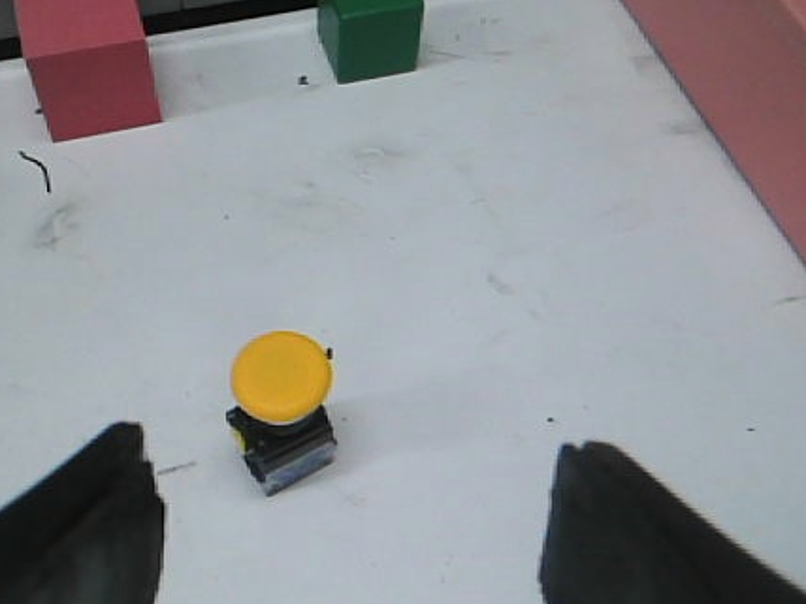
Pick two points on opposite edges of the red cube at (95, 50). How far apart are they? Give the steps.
Actual span ~ 5.8 cm
Opposite edges: (27, 64), (145, 40)
Span in pixels = sqrt((145 - 27)**2 + (64 - 40)**2) = 120 px
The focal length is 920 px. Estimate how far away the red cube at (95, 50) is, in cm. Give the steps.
Depth = focal length * actual span / span in pixels = 920 * 5.8 / 120 = 44.5 cm
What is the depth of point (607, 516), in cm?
10.0
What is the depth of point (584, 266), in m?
0.470
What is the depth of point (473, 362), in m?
0.434
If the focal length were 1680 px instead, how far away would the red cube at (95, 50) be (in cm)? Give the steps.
Depth = focal length * actual span / span in pixels = 1680 * 5.8 / 120 = 81.2 cm
